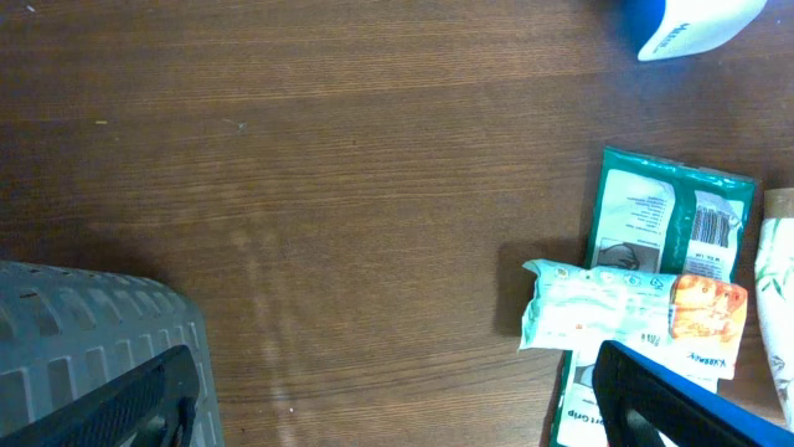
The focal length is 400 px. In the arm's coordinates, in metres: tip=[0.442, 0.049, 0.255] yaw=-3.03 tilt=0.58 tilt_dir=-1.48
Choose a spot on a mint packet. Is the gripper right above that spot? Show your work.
Mint packet: at (671, 211)
Spot straight below the gripper: (392, 299)
Offset right in the image ≈ 0.246 m
Offset up in the image ≈ 0.079 m
Image right, in the arm's axes = (cos(yaw), sin(yaw)) = (cos(-3.03), sin(-3.03)) = (-0.994, -0.111)
Image up, in the arm's axes = (-sin(yaw), cos(yaw)) = (0.111, -0.994)
Move = offset right × image right + offset up × image up = 0.246 × (-0.994, -0.111) + 0.079 × (0.111, -0.994) = (-0.236, -0.106) m
Target = tip + move = (0.442, 0.049) + (-0.236, -0.106) = (0.206, -0.057) m
Length of the move = √((-0.236)² + (-0.106)²) = 0.259 m
Lined up (within 0.02 m)? 0.259 ≥ 0.02, so no
